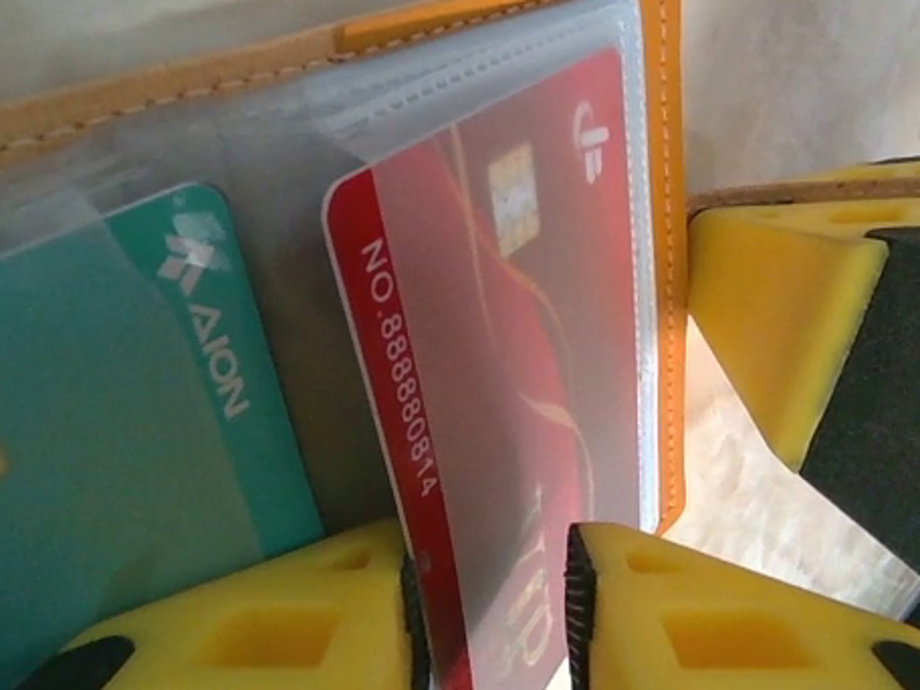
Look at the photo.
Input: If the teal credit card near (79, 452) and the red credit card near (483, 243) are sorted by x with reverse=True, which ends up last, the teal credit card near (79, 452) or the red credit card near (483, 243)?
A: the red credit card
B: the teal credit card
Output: B
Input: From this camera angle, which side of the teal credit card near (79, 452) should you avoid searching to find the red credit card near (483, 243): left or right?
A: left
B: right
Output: A
